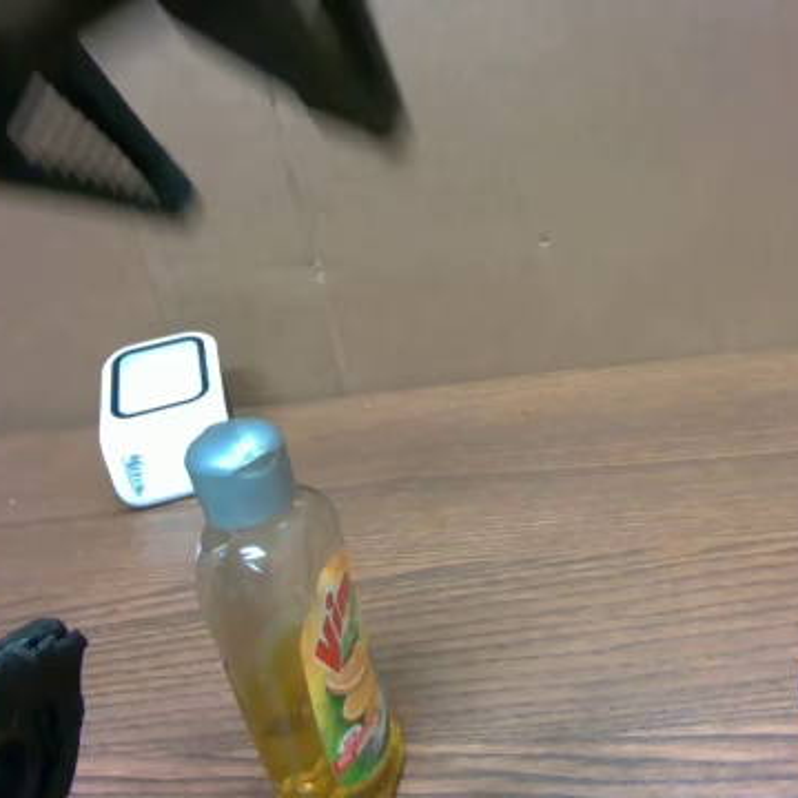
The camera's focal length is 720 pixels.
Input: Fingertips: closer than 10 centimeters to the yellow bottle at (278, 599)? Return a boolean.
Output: false
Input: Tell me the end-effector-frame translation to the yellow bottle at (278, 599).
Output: left: 5.9 centimeters, down: 8.4 centimeters, forward: 11.0 centimeters
